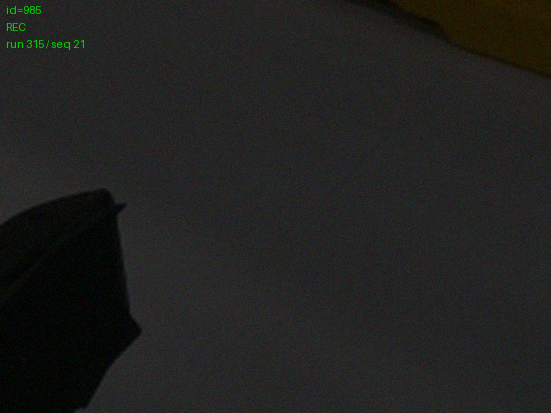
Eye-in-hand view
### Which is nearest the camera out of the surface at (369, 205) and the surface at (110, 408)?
the surface at (110, 408)

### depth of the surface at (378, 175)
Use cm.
20.8 centimeters

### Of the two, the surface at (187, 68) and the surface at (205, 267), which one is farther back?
the surface at (187, 68)

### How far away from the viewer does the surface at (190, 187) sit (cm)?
21.0 centimeters

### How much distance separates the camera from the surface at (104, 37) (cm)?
27.9 centimeters

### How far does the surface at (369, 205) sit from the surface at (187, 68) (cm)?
10.2 centimeters

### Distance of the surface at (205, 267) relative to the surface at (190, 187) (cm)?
3.4 centimeters

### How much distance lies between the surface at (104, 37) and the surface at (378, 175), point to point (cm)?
13.9 centimeters

